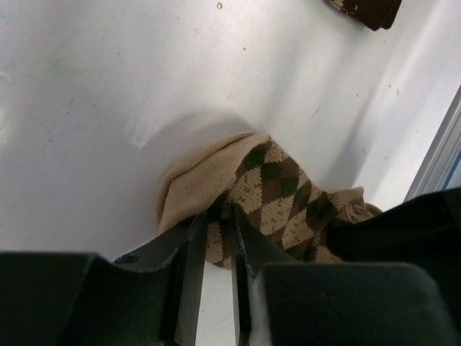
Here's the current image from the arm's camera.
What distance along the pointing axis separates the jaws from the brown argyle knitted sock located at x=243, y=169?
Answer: About 14 mm.
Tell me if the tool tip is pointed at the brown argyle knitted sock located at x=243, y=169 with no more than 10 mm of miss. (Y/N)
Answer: N.
